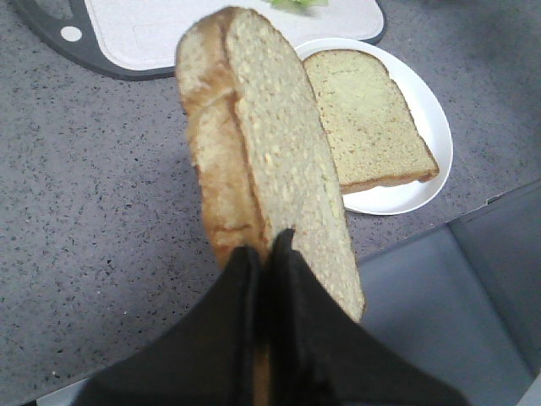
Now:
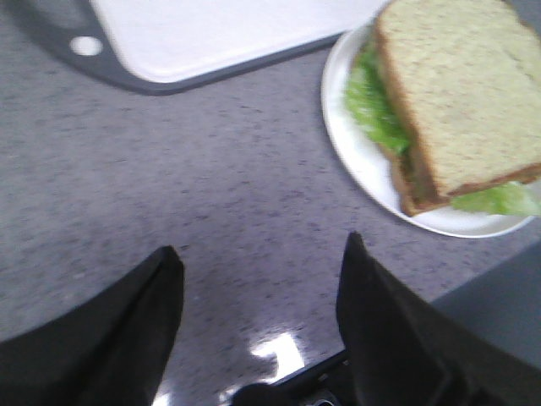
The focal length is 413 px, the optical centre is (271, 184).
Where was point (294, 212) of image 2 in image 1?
hidden
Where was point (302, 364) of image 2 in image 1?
hidden
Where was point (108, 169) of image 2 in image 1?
[73, 131]
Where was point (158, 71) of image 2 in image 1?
[129, 60]
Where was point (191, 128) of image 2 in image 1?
[151, 109]
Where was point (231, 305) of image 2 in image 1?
[167, 255]
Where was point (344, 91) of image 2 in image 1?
hidden
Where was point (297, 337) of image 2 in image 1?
hidden
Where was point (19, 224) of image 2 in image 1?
out of view
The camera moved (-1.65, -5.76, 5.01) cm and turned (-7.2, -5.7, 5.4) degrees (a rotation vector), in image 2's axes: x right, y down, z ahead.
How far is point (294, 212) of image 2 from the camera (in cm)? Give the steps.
In image 1: hidden, so can't triangulate
Depth ≈ 28.5 cm
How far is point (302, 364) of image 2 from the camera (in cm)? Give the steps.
In image 1: hidden, so can't triangulate
Depth ≈ 25.5 cm
